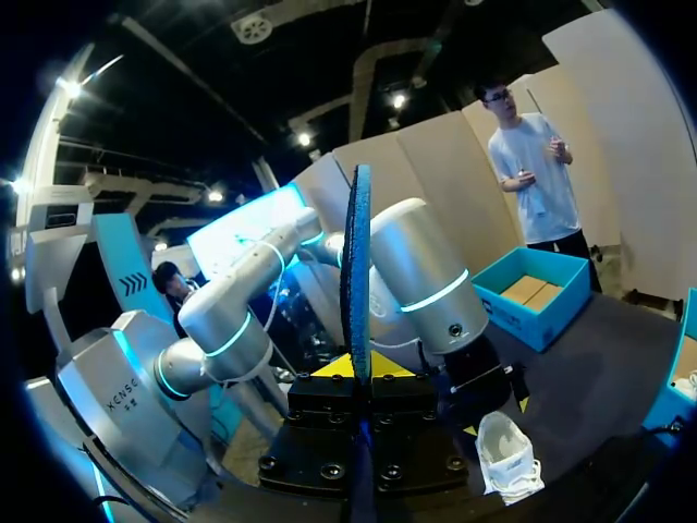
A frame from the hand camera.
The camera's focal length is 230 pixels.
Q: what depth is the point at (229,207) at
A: Roughly 4.551 meters.
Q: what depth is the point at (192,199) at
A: Roughly 3.836 meters.
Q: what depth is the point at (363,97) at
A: Roughly 3.761 meters.
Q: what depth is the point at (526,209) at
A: Roughly 1.060 meters.
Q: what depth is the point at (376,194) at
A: Roughly 1.874 meters.
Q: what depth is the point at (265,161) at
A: Roughly 4.420 meters.
